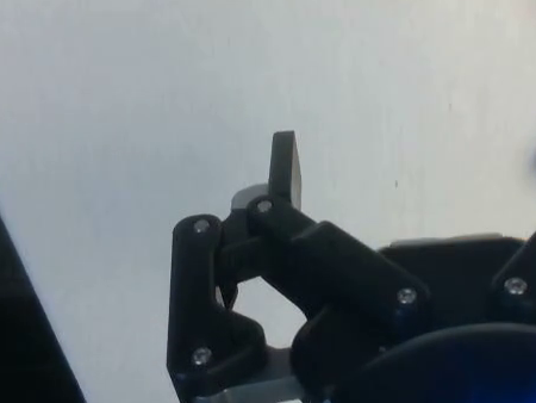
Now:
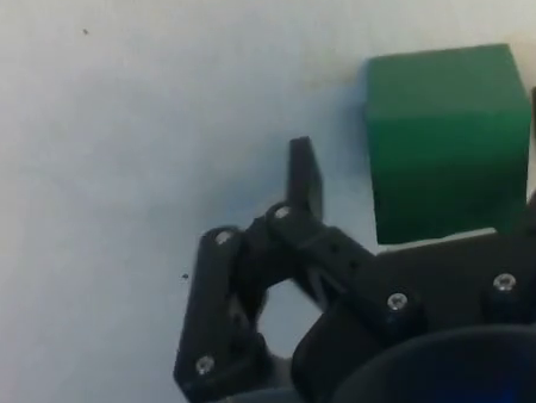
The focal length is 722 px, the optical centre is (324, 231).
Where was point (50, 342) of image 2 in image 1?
[64, 26]
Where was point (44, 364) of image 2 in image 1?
[56, 48]
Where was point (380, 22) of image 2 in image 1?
out of view
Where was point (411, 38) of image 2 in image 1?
out of view
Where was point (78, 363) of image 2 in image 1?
[85, 49]
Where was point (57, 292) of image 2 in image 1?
out of view
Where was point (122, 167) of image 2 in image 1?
out of view
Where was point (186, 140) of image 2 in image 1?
out of view
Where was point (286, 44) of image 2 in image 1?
out of view
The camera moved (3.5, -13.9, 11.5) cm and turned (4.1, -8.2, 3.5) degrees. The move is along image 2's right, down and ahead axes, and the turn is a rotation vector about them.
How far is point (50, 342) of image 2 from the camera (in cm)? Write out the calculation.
Same point in image 1: (64, 26)
Lens distortion: small
Without the rotation = (64, 26) rotated by (-4.1, 8.2, -3.5) degrees = (169, 100)
Shift in y = 100 - 342 = -242 px
Pixels from centre = 100 - 231 = -131 px
Depth = (focal length * move down - pixels from centre * move ahead) / shift = (722 * (-13.9) - (-131) * 11.5) / (-242) = (-10035.8 - (-1506.5)) / (-242) = -8529.3 / (-242) = 35.2 cm
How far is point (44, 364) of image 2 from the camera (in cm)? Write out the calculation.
Same point in image 1: (56, 48)
Lens distortion: small
Without the rotation = (56, 48) rotated by (-4.1, 8.2, -3.5) degrees = (163, 121)
Shift in y = 121 - 364 = -243 px
Pixels from centre = 121 - 231 = -110 px
Depth = (focal length * move down - pixels from centre * move ahead) / shift = (722 * (-13.9) - (-110) * 11.5) / (-243) = (-10035.8 - (-1265)) / (-243) = -8770.8 / (-243) = 36.1 cm
